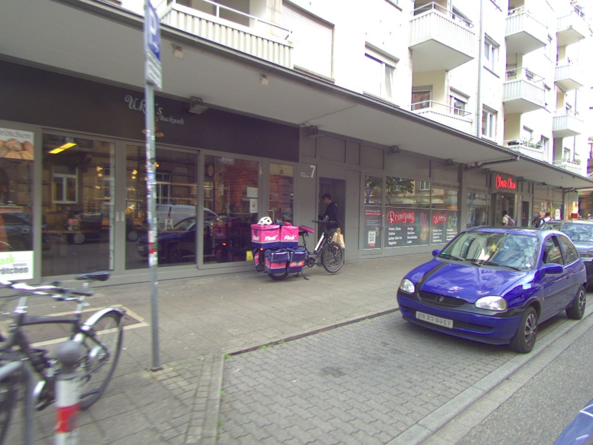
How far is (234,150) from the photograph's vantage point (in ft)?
26.0

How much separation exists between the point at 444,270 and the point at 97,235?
623 centimetres

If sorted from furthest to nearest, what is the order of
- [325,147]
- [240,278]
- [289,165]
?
[325,147], [289,165], [240,278]

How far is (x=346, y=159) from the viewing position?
34.4 ft

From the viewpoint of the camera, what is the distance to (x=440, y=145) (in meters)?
12.3

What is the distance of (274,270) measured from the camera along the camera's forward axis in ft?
24.6

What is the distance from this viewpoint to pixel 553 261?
16.6 ft

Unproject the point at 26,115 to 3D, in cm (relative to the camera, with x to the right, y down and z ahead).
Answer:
(-393, -150, 546)

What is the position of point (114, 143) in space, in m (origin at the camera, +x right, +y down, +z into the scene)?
(-3.14, -1.31, 6.52)

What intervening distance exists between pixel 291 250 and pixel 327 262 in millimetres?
1234

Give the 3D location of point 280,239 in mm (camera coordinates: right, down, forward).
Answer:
(-321, 333, 7663)

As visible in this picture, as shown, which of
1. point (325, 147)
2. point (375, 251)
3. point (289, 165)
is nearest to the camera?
point (289, 165)

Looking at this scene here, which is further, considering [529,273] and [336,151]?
[336,151]

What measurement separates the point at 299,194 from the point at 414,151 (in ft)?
18.0

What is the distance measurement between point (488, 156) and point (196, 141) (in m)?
11.6

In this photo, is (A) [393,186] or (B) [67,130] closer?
(B) [67,130]

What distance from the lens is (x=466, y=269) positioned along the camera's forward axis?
502 cm

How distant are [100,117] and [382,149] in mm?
8057

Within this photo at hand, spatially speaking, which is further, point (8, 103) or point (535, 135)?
point (535, 135)

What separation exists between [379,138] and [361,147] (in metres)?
0.69

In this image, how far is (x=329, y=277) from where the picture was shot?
8.42m

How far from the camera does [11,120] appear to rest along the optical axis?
5.36 metres

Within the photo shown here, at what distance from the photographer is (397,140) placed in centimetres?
1147
